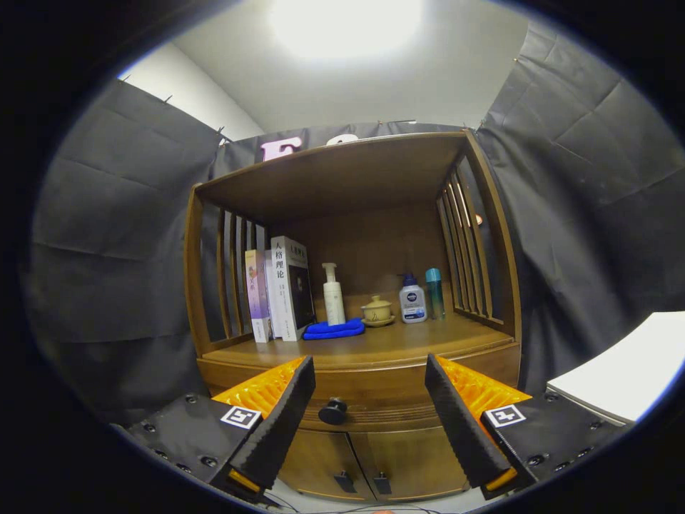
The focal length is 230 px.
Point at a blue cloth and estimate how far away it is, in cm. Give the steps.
Position in the image: (319, 330)
Opposite edges: (304, 333), (364, 326)
Span in the image = √((364 − 304)² + (333 − 326)²) = 60 px
Real span ≈ 13.1 cm
Depth = focal length × real span / span in the image = 230 × 13.1 / 60 = 50.2 cm
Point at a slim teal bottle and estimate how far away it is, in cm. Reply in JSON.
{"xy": [433, 275], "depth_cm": 55.0}
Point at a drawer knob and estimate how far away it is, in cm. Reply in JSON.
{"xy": [331, 412], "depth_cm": 23.3}
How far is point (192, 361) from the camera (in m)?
0.642
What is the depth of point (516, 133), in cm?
90.8
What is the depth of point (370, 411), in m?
0.263
